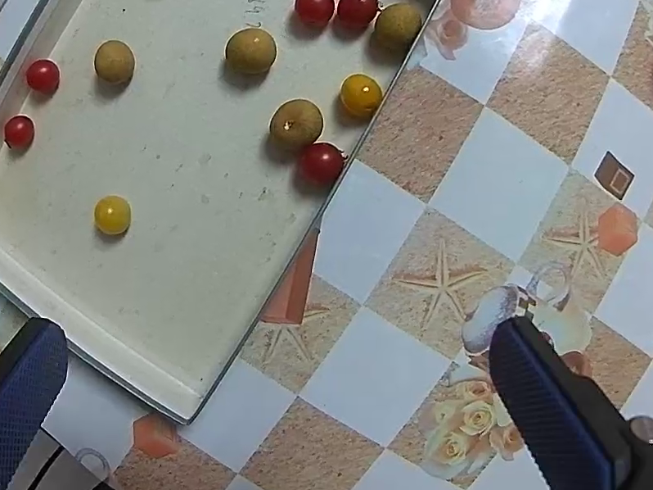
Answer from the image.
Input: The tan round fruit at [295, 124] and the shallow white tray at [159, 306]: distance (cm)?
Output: 13.0 cm.
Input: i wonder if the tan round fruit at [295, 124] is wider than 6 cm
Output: No.
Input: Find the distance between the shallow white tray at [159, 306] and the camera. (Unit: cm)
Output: 28.1 cm.
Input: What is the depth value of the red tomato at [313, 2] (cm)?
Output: 26.0 cm.
